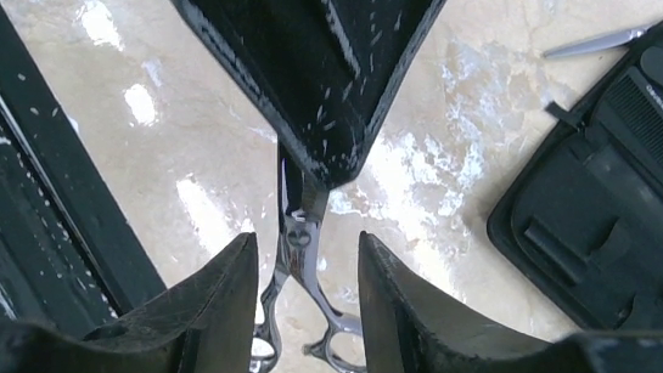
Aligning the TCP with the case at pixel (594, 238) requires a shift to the right.
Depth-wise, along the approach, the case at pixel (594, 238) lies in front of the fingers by 11 cm.
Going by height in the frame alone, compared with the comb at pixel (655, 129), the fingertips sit lower.
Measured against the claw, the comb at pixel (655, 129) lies right.
